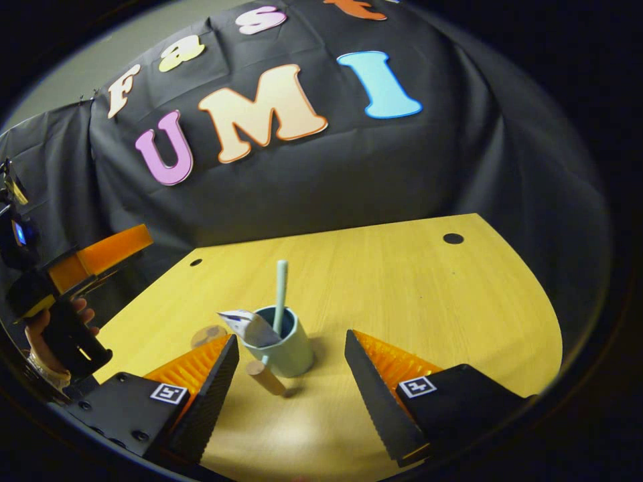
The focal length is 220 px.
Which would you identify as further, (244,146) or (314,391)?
(244,146)

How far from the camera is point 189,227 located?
0.797m

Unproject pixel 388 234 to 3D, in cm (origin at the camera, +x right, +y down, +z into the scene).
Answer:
(18.6, -2.0, 57.0)

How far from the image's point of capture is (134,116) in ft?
1.715

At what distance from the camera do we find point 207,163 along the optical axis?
0.649m

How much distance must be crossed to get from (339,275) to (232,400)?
1.118 feet

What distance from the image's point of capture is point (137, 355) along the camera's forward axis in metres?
0.273

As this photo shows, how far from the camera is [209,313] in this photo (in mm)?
409

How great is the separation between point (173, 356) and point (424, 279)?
51.1 cm

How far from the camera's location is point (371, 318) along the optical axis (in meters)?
0.314

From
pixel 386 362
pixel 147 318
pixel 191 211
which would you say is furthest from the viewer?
pixel 191 211

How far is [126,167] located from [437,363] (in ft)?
4.327

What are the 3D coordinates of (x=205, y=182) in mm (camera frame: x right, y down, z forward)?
(-424, -254, 687)

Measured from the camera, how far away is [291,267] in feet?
1.748

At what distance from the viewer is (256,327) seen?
179 mm

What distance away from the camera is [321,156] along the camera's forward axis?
0.605 metres

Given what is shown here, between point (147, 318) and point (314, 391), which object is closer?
point (314, 391)

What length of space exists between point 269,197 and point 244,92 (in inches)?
17.47

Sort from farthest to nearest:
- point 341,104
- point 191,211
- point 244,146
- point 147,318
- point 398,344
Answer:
point 191,211
point 244,146
point 341,104
point 147,318
point 398,344

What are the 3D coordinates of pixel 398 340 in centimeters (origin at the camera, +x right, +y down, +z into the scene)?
(11.3, 15.5, 25.8)

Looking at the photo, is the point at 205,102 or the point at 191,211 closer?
the point at 205,102

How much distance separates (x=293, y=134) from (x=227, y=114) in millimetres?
257

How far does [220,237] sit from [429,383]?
0.872 m
